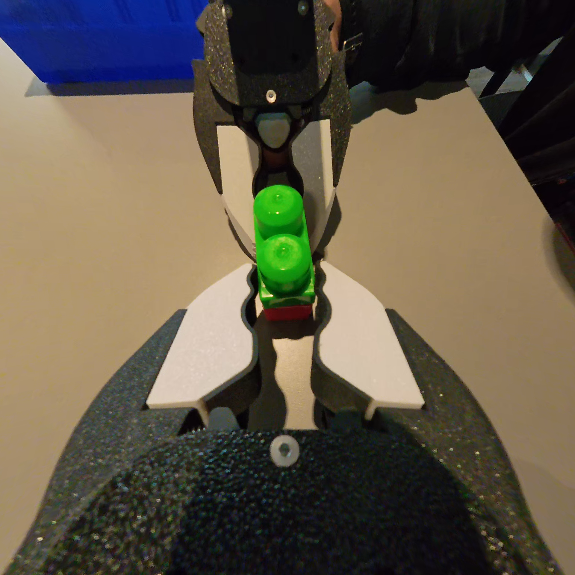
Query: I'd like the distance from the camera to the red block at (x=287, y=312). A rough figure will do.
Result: Estimated at 6 in.
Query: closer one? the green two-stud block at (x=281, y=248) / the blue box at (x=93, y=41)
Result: Should be the green two-stud block.
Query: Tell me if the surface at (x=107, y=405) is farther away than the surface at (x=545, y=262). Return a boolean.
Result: False
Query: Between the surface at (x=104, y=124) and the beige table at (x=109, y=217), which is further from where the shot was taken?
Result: The surface at (x=104, y=124).
